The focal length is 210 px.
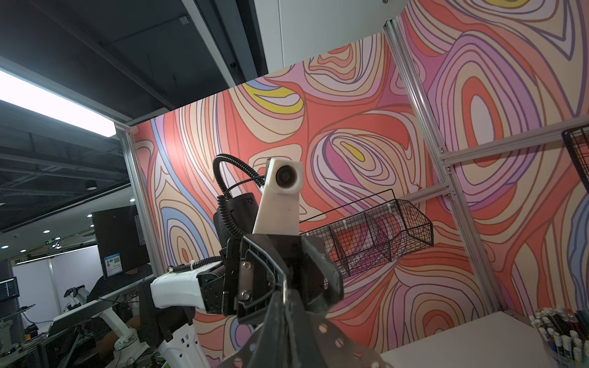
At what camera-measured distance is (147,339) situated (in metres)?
0.410

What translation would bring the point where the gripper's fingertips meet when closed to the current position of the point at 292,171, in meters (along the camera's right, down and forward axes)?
(0.008, -0.064, 0.135)

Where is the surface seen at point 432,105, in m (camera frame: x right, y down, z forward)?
(0.496, -0.246, 0.689)

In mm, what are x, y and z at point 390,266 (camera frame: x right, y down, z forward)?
(361, 264, 702)

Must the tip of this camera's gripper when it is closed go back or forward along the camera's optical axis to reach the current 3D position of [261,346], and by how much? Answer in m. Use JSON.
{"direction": "back", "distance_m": 0.032}

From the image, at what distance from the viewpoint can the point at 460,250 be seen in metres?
0.690

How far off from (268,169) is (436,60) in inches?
28.02

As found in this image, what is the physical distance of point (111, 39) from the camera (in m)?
2.186

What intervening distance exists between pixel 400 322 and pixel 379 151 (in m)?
0.542

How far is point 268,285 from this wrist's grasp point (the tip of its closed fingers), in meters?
0.101

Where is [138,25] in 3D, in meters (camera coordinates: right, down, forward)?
(-1.516, -1.539, 2.137)

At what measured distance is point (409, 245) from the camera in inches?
26.85

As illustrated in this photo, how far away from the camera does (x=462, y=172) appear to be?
65.3 cm

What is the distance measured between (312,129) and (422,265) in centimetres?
57.5

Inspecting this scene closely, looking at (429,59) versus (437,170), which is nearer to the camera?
(429,59)

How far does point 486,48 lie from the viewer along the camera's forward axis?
0.493 meters

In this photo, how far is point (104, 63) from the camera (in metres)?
2.361

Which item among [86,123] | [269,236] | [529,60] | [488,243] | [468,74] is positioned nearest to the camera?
[269,236]

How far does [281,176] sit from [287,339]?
0.165 metres

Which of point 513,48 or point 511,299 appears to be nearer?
point 513,48

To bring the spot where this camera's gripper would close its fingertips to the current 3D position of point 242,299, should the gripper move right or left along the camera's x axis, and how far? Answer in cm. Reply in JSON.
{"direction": "left", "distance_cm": 4.0}

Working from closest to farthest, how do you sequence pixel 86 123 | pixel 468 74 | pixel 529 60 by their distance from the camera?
pixel 529 60 → pixel 468 74 → pixel 86 123

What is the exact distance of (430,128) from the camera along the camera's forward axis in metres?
0.698

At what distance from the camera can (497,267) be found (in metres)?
0.632

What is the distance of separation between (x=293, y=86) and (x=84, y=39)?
2559 mm

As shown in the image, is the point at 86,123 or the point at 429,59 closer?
the point at 86,123

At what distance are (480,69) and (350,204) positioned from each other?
470 mm
